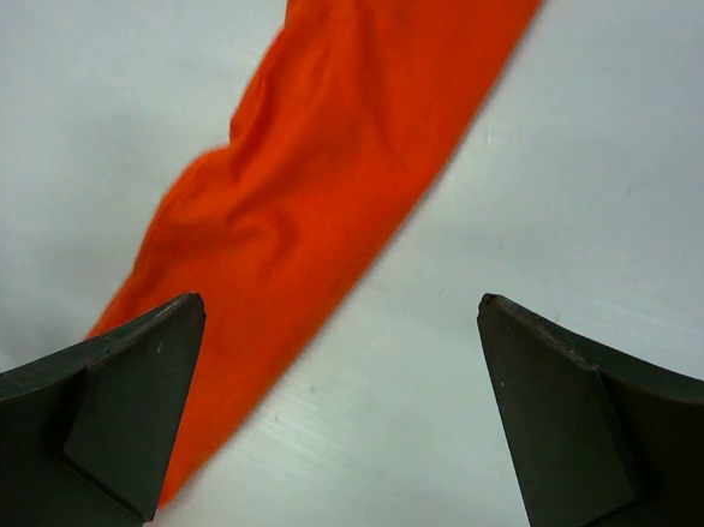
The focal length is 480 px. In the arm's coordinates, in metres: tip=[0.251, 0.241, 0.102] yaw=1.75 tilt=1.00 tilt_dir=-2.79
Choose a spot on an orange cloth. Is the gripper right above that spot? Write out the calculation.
Orange cloth: at (386, 57)
Spot straight below the gripper: (392, 300)
Error right in the picture ≈ 0.001 m
Error up in the picture ≈ 0.129 m
Picture right, in the arm's axes = (cos(yaw), sin(yaw)) = (cos(1.75), sin(1.75)) = (-0.178, 0.984)
Picture up, in the arm's axes = (-sin(yaw), cos(yaw)) = (-0.984, -0.178)
Move = error right · picture right + error up · picture up = 0.001 · (-0.178, 0.984) + 0.129 · (-0.984, -0.178) = (-0.127, -0.022) m
Goal = tip + move = (0.251, 0.241) + (-0.127, -0.022) = (0.124, 0.219) m
Distance to move = √((-0.127)² + (-0.022)²) = 0.129 m
Lined up (within 0.02 m)? 0.129 ≥ 0.02, so no
